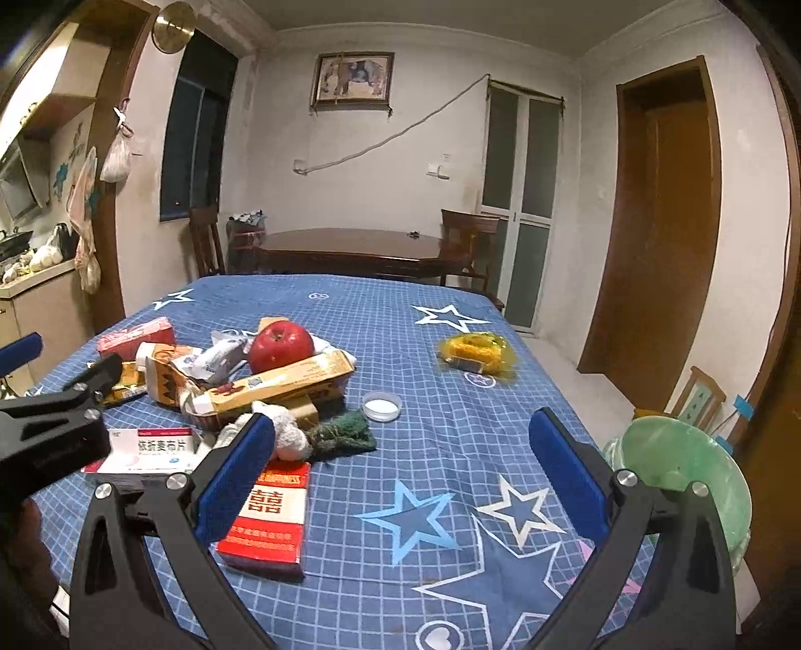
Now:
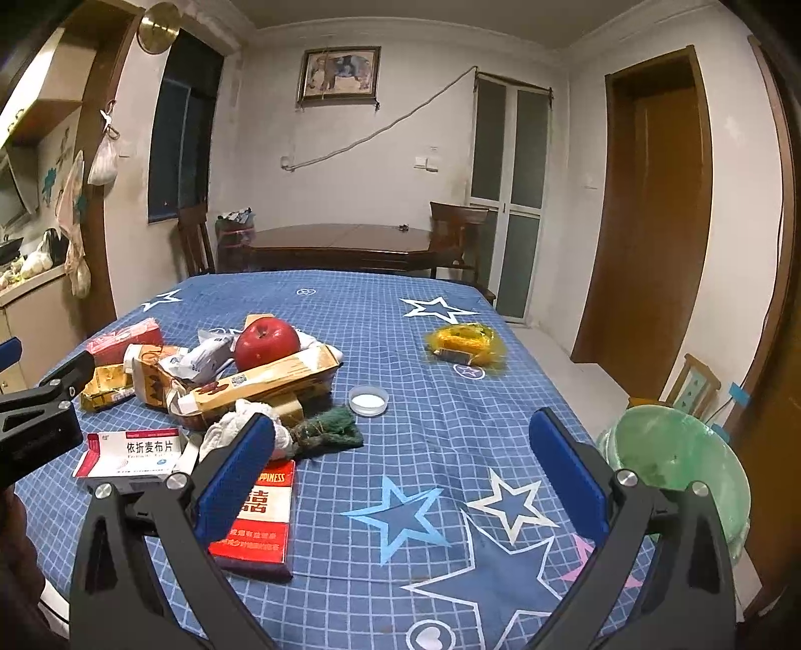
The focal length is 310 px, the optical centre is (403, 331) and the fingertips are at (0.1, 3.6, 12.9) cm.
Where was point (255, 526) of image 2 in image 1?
[270, 526]
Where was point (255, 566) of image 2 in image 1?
[268, 565]
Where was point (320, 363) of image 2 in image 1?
[335, 368]
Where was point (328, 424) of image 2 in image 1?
[343, 428]
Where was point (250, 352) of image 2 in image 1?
[265, 355]
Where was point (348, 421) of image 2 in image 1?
[362, 426]
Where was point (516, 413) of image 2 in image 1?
[526, 421]
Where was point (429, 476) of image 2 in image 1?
[441, 481]
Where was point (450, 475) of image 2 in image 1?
[461, 481]
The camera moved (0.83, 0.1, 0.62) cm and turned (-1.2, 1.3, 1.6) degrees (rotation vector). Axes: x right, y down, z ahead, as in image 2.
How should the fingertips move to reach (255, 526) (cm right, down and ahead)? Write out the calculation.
In image 1: (270, 526)
Lens distortion: too large to triangulate
Depth ~ 15.6 cm
Right of the camera ~ -9.7 cm
Down from the camera ~ 12.8 cm
Offset = (right, down, depth) - fingertips = (-9.7, 12.8, 15.6) - (0.1, 3.6, 12.9) = (-9.8, 9.2, 2.7) cm
Would the fingertips close on that exact spot? no
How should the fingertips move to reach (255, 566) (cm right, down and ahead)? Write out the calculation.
In image 1: (268, 565)
Lens distortion: too large to triangulate
Depth ~ 13.5 cm
Right of the camera ~ -9.4 cm
Down from the camera ~ 14.8 cm
Offset = (right, down, depth) - fingertips = (-9.4, 14.8, 13.5) - (0.1, 3.6, 12.9) = (-9.5, 11.2, 0.6) cm
Would the fingertips close on that exact spot? no
